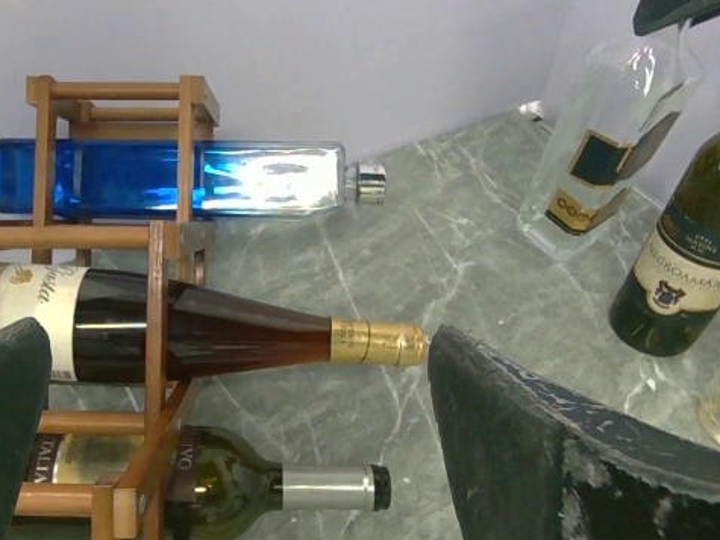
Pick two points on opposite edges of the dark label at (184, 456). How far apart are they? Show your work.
Actual size ≈ 4.4 cm
Edges: (181, 501), (187, 427)
Size in the image = √((187 − 181)² + (501 − 427)²) = 74 px
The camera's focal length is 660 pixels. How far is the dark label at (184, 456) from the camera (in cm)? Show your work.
Depth = focal length × actual size / size in the image = 660 × 4.4 / 74 = 39.2 cm
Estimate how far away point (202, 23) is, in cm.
59.5
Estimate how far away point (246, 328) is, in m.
0.412
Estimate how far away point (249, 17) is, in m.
0.612
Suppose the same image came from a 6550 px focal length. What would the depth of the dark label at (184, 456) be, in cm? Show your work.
Depth = focal length × actual size / size in the image = 6550 × 4.4 / 74 = 389.5 cm
